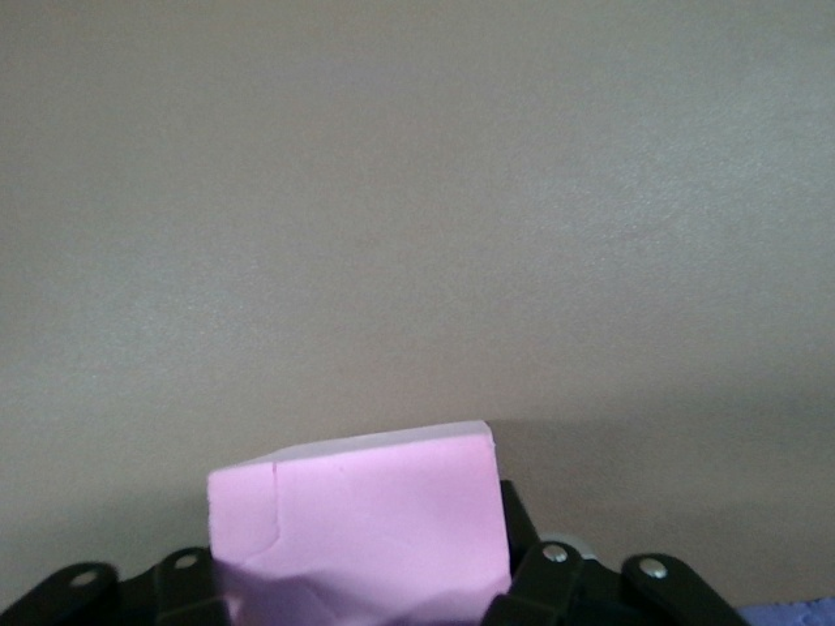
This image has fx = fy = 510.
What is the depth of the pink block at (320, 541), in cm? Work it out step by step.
Real span ≈ 6.5 cm
Edge pixels: (214, 556), (502, 518)
Apparent span = √((502 - 214)² + (556 - 518)²) = 290 px
Depth = focal length · real span / apparent span = 510 · 6.5 / 290 = 11.4 cm
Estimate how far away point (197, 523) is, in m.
0.180
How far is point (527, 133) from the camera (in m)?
0.184
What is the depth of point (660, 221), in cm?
17.7
